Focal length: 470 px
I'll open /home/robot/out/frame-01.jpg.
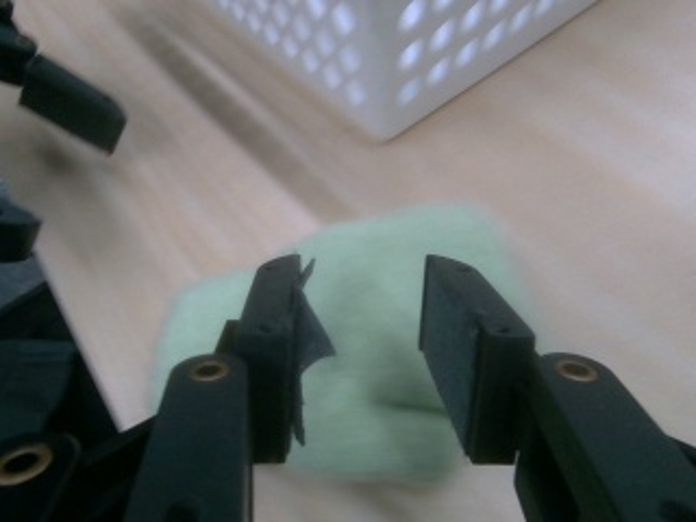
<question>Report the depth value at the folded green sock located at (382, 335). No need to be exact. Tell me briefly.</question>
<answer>Depth: 15 centimeters.</answer>
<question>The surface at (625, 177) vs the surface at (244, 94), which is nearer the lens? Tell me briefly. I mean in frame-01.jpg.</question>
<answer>It's the surface at (625, 177).</answer>
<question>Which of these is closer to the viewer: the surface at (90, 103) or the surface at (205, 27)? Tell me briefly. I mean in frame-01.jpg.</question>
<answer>It looks like the surface at (90, 103) is nearer.</answer>
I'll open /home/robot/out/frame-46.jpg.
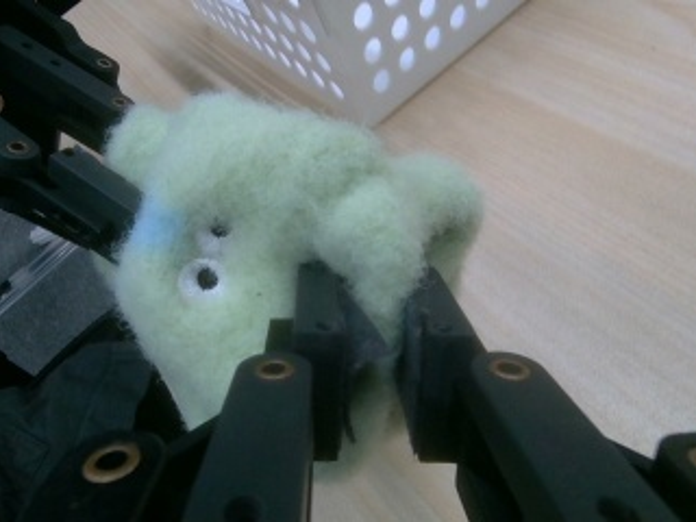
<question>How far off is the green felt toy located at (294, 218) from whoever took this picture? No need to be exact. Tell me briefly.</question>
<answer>It's about 8 centimeters away.</answer>
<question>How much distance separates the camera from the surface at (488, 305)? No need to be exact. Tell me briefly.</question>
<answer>About 16 centimeters.</answer>
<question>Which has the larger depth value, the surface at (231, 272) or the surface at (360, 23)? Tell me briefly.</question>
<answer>The surface at (360, 23) sits farther back.</answer>
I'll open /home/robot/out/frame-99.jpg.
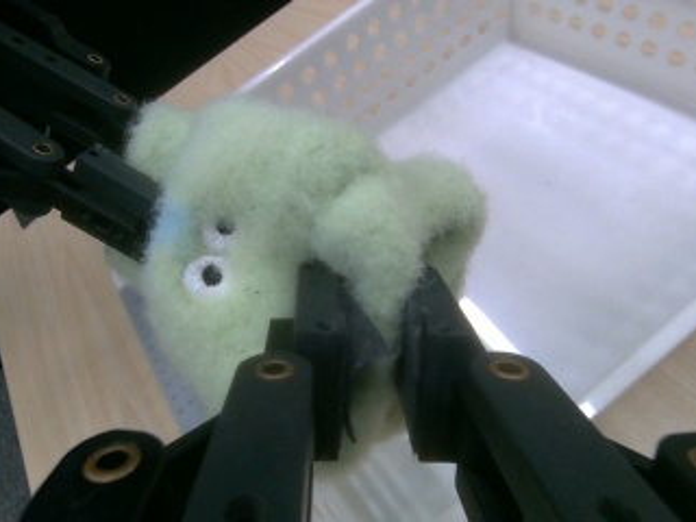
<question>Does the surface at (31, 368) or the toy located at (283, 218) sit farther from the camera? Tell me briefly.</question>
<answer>The surface at (31, 368) is the more distant one.</answer>
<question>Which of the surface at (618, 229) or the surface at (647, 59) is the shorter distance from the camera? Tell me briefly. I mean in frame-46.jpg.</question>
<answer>The closer one is the surface at (618, 229).</answer>
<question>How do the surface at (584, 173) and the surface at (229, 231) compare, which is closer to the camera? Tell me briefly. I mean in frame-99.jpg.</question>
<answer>Going with the surface at (229, 231).</answer>
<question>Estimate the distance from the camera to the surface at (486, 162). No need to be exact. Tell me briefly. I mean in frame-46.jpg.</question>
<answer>About 19 centimeters.</answer>
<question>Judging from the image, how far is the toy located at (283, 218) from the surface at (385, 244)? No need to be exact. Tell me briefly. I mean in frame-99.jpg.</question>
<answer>Straight line: 2 centimeters.</answer>
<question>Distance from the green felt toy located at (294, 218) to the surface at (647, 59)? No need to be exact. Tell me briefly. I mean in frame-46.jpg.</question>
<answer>18 centimeters</answer>
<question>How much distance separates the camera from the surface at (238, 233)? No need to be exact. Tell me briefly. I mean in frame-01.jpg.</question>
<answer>18 centimeters or so.</answer>
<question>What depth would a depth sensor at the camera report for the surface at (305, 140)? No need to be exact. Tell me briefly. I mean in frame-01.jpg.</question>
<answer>20 centimeters or so.</answer>
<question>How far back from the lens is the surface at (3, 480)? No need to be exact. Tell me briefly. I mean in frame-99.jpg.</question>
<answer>It's about 99 centimeters away.</answer>
